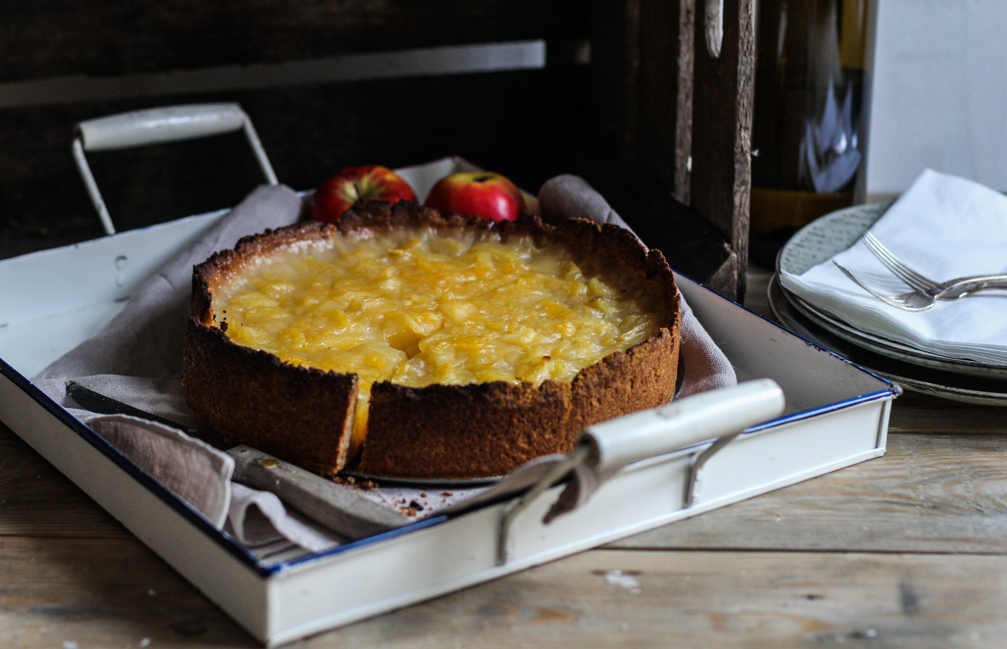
**Depth to the metal tray handle bracket at 657,439, please. (Unit: inches)**
23.3 in

**Which is largest, the red apple at 357,190 or the apple cake?**
the apple cake

**What's the real length of the browned cake crust, longest dimension, in inches?**
9.2 in

**How long is the golden apple filling, measured along its longest visible side, in inches?**
9.4 in

**The red apple at 357,190 vs the browned cake crust, which is nearer the lens?**
the browned cake crust

